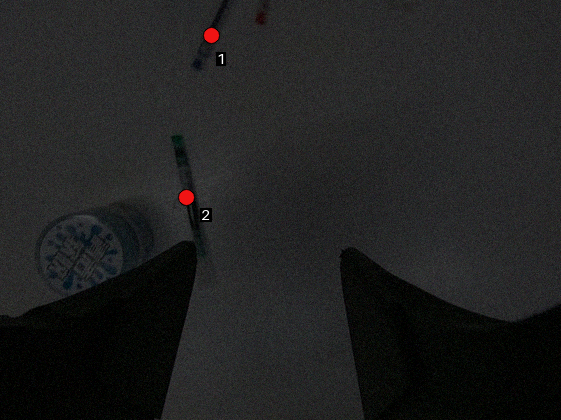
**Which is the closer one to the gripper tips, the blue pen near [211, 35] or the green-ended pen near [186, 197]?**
the green-ended pen

